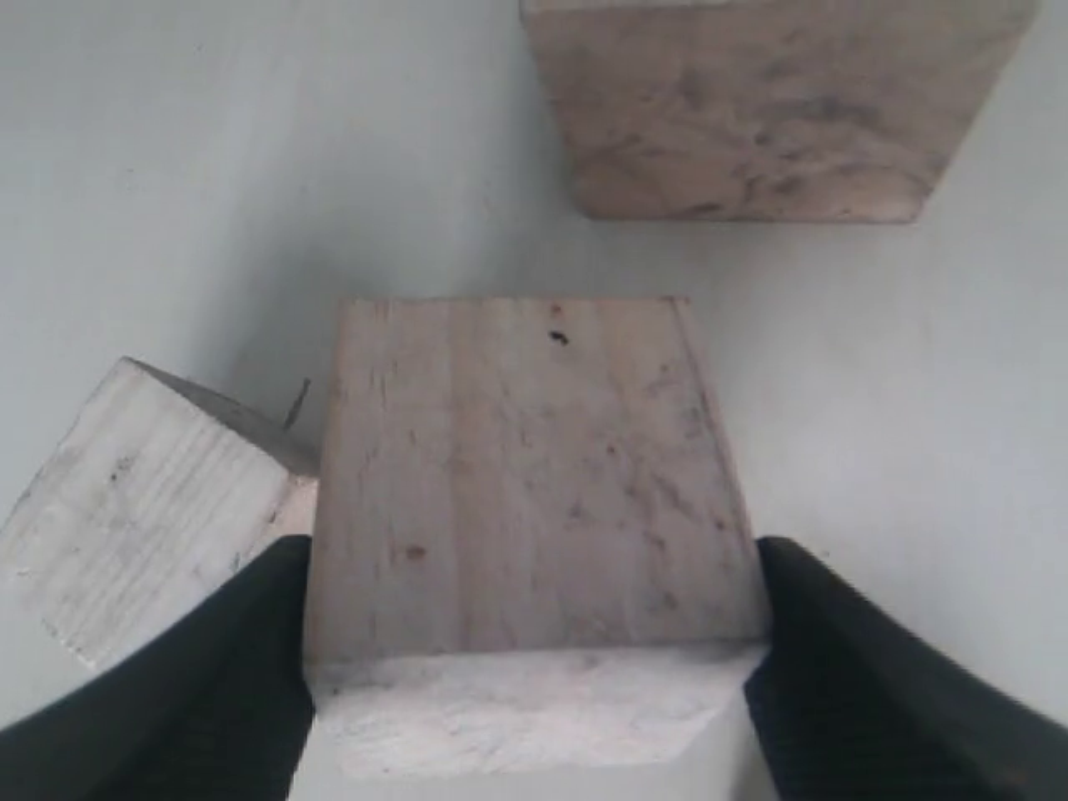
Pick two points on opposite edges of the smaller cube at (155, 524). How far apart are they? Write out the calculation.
Physical size ~ 5.1 cm
Edge pixels: (67, 651), (226, 424)
Apparent size = sqrt((226 - 67)**2 + (651 - 424)**2) = 277 px
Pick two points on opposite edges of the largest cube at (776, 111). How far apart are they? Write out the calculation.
Physical size ~ 7.7 cm
Edge pixels: (553, 111), (980, 111)
Apparent size = 980 - 553 = 427 px
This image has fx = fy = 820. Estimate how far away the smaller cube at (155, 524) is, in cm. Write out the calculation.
Depth = focal length * physical size / apparent size = 820 * 5.1 / 277 = 15.1 cm
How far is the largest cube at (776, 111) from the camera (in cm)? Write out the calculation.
Depth = focal length * physical size / apparent size = 820 * 7.7 / 427 = 14.8 cm
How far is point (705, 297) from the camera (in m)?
0.197
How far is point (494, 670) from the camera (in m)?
0.081
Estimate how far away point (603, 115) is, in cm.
16.1
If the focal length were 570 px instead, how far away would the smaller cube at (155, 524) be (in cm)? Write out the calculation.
Depth = focal length * physical size / apparent size = 570 * 5.1 / 277 = 10.5 cm
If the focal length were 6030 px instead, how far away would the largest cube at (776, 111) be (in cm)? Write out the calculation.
Depth = focal length * physical size / apparent size = 6030 * 7.7 / 427 = 108.7 cm
